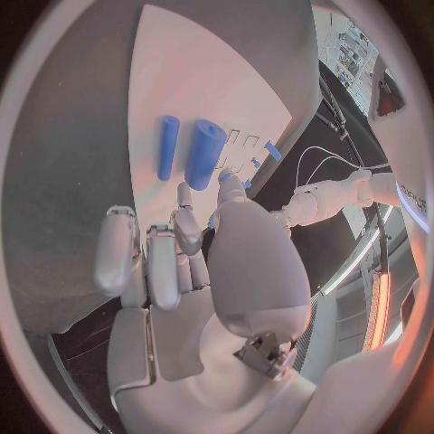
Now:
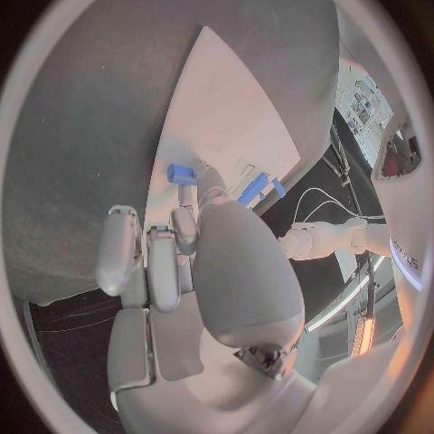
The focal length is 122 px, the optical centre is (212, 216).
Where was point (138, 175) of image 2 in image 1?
[118, 172]
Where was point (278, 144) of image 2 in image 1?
[262, 103]
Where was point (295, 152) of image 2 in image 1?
[285, 111]
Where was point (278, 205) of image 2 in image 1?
[278, 172]
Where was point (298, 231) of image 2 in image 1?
[302, 195]
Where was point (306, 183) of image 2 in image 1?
[303, 144]
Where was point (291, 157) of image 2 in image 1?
[281, 117]
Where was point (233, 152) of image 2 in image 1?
[213, 120]
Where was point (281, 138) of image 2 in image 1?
[265, 96]
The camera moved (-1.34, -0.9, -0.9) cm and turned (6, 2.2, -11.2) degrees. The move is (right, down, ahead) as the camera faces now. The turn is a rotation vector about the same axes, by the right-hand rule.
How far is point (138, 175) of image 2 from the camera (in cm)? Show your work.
Same point in image 1: (118, 172)
Lens distortion: too large to triangulate
Depth by eye ≈ 10.0 cm
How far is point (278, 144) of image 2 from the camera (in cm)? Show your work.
Same point in image 1: (262, 103)
Lens distortion: too large to triangulate
Depth by eye ≈ 16.9 cm
